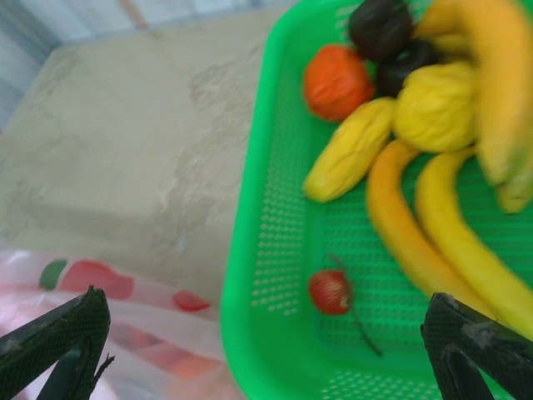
The breadth of the small red bumpy fruit at pixel <328, 287> is about 1.3 in.
